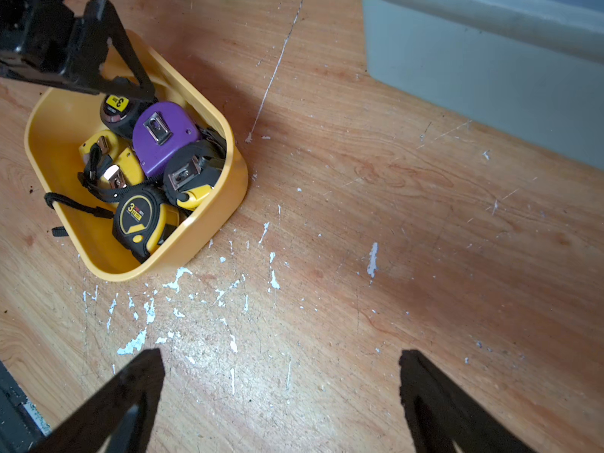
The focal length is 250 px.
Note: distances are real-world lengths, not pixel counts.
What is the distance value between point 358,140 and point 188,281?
8.40 inches

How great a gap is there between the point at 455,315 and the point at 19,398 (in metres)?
0.44

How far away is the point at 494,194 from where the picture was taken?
21.8cm

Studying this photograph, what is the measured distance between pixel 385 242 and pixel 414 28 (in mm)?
147

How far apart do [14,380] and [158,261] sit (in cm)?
25.7

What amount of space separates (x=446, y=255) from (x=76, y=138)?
0.42m

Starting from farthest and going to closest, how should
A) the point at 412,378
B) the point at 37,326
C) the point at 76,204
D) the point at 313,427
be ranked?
the point at 37,326 > the point at 76,204 > the point at 313,427 > the point at 412,378

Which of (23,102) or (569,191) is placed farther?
(23,102)

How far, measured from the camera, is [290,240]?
24.0 centimetres

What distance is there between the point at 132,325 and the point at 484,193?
1.140ft

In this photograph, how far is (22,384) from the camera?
261mm

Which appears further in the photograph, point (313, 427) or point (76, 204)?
point (76, 204)

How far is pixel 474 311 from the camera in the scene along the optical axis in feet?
0.67

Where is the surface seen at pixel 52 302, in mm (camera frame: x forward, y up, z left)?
(276, -82, 290)

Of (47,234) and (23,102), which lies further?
(23,102)

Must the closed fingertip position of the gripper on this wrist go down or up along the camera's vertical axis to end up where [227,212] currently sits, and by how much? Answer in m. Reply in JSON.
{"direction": "up", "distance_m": 0.061}

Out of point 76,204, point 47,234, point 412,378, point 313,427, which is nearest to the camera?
point 412,378

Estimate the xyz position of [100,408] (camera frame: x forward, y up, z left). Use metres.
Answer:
(0.064, -0.045, 0.053)

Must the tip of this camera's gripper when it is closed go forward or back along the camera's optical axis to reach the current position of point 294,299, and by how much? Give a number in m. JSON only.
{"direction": "forward", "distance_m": 0.132}

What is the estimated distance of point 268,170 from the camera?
26.0cm

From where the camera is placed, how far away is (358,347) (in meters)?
0.21

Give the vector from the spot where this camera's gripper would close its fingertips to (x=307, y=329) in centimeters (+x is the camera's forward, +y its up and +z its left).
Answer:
(12.5, -3.4, -1.0)

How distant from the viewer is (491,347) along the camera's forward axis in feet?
0.65

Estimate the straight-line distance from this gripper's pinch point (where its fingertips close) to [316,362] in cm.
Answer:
13.2

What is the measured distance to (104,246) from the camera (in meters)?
0.23

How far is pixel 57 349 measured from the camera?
0.859 feet

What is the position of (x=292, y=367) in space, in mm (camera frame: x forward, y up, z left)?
(217, -111, 9)
